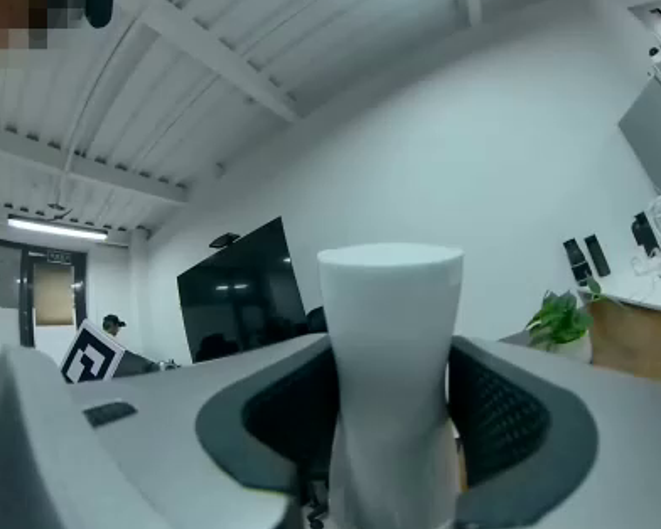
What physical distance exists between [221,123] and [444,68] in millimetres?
1923

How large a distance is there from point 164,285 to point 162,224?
2.675 ft

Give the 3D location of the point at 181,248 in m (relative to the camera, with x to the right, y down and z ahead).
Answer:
(-1.759, -0.134, 2.936)

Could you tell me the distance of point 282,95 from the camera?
1.822 metres

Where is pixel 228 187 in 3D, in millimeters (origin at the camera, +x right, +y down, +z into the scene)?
(-1036, -723, 2462)

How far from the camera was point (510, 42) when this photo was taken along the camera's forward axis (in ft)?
3.225

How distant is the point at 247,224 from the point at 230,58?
1331 millimetres

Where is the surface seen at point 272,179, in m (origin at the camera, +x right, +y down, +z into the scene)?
(-0.511, -0.701, 2.102)

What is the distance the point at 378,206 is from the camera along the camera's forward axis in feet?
5.071

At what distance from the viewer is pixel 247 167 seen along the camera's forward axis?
231.9 centimetres

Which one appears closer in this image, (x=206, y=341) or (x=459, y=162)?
(x=459, y=162)

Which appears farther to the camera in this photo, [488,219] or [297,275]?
[297,275]

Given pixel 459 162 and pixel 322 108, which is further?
pixel 322 108

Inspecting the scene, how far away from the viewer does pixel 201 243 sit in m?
2.672

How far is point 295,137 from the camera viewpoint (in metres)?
1.984

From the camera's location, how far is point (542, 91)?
3.013ft

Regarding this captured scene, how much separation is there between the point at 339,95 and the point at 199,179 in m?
1.936

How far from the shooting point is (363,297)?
77mm

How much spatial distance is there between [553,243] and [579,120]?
0.746 m

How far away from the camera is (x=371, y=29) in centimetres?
133.0

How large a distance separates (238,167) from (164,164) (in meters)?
0.851
